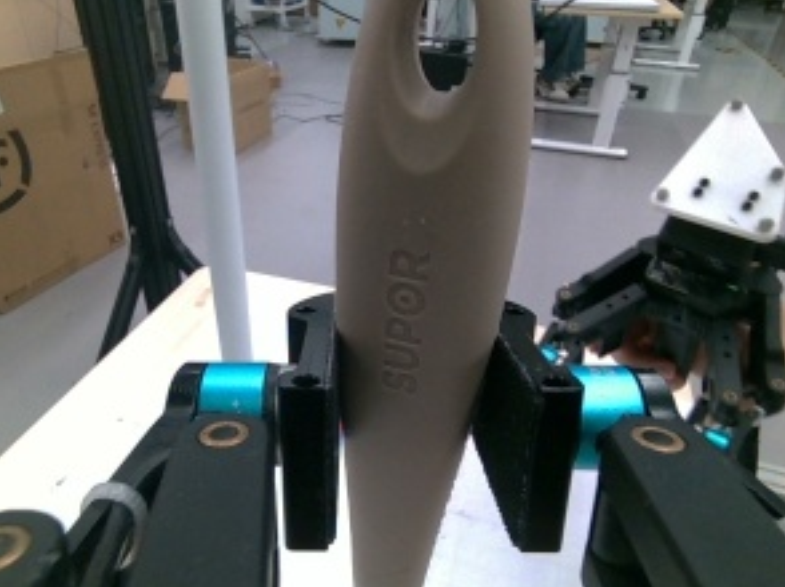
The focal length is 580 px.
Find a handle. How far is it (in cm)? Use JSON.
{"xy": [433, 145], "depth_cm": 7.4}
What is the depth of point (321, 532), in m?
0.087
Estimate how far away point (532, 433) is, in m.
0.080
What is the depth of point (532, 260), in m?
1.998
